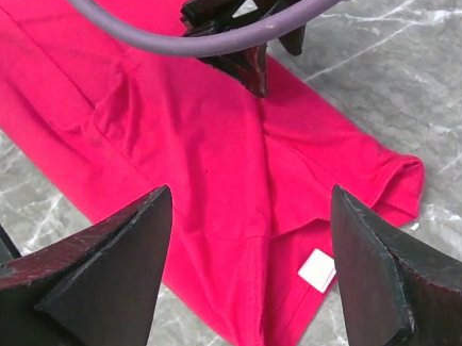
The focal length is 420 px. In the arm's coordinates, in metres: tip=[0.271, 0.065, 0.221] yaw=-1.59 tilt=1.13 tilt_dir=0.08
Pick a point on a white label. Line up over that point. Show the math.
White label: at (317, 272)
Going straight down, the gripper lands at: (310, 229)
Gap right in the image ≈ 0.005 m
Gap up in the image ≈ -0.034 m
Image right, in the arm's axes = (cos(yaw), sin(yaw)) = (cos(-1.59), sin(-1.59)) = (-0.019, -1.000)
Image up, in the arm's axes = (-sin(yaw), cos(yaw)) = (1.000, -0.019)
Move = gap right × image right + gap up × image up = 0.005 × (-0.019, -1.000) + (-0.034) × (1.000, -0.019) = (-0.034, -0.004) m
Goal = tip + move = (0.271, 0.065) + (-0.034, -0.004) = (0.237, 0.061) m
Distance to move = √((-0.034)² + (-0.004)²) = 0.034 m
Lined up already (within 0.02 m)? 0.034 ≥ 0.02, so no
